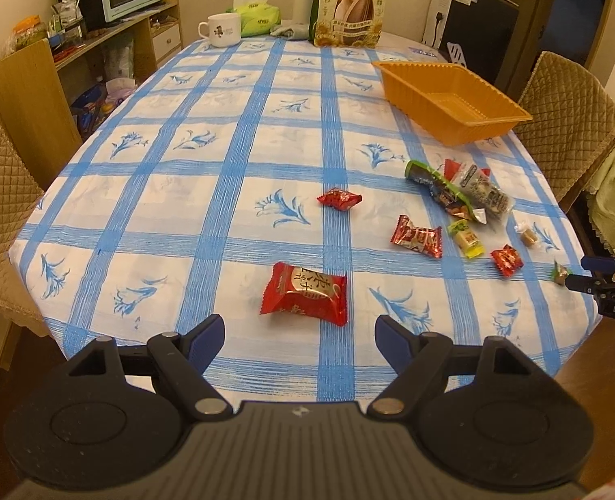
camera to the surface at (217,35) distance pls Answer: Approximately 58.9 centimeters
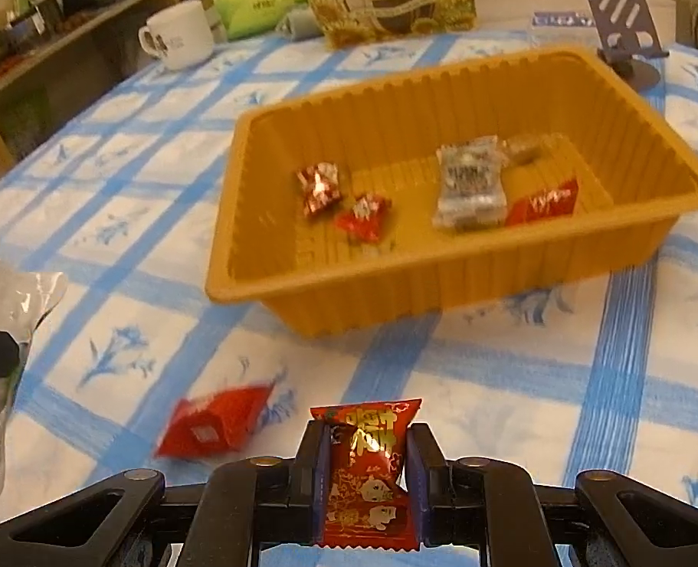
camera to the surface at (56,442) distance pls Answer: Approximately 31.7 centimeters
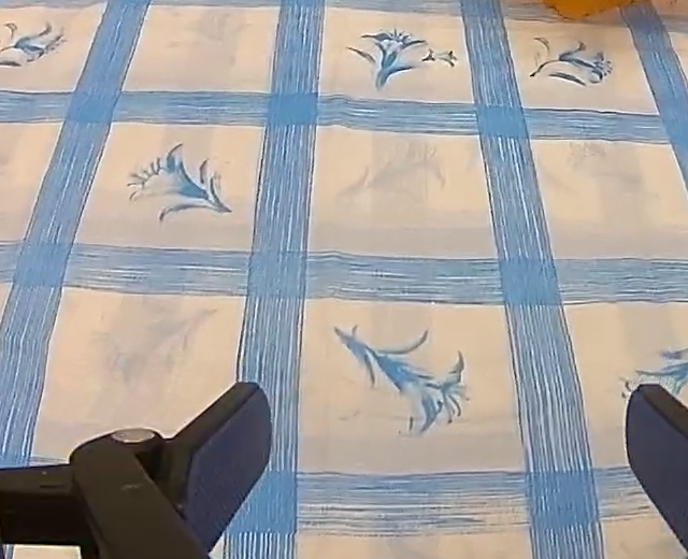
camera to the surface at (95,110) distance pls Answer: Approximately 45.1 centimeters
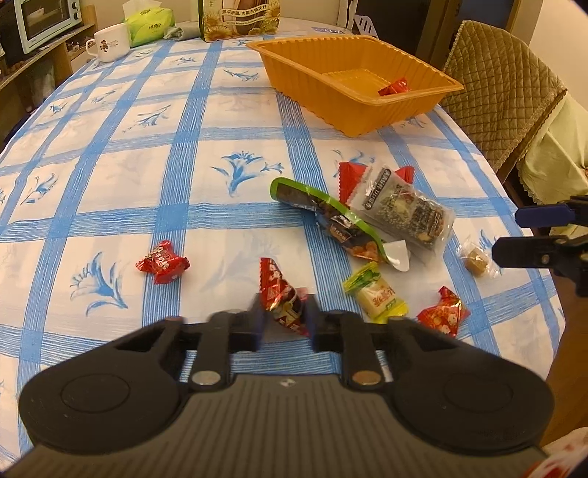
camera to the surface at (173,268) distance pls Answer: Approximately 16.6 centimeters
